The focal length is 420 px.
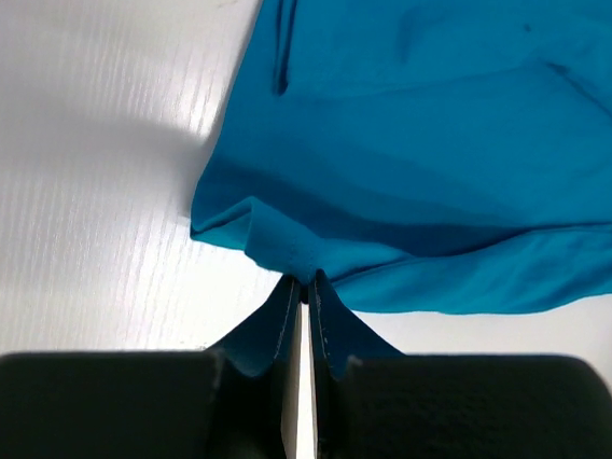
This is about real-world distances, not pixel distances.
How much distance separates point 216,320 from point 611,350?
43.9 cm

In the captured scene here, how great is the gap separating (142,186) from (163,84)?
0.140ft

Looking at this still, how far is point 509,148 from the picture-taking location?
226mm

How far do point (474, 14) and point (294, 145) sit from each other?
104mm

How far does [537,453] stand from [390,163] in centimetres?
18.4

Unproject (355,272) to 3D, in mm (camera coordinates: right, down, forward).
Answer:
(25, 22, 215)

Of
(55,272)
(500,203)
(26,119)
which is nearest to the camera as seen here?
(26,119)

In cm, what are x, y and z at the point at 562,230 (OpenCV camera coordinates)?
(16.8, 0.0, 27.3)

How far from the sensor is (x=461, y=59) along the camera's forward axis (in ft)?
0.632

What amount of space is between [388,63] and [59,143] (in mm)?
134

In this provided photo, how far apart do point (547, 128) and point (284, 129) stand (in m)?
0.161

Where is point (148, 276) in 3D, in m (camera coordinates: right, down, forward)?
(-0.072, 0.021, 0.194)

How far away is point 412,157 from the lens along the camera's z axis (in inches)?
8.19

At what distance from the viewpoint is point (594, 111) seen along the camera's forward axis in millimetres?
263

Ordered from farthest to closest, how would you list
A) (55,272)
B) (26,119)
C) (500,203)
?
(500,203) → (55,272) → (26,119)

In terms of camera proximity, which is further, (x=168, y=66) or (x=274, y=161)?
(x=274, y=161)

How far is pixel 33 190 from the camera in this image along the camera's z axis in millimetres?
162

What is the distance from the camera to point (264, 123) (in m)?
0.174

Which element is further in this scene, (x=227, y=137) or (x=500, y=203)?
(x=500, y=203)

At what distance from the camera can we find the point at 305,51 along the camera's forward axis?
0.551 feet

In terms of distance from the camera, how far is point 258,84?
0.562 ft

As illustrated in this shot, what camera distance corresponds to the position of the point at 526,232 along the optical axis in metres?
0.261

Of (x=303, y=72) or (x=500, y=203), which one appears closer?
(x=303, y=72)
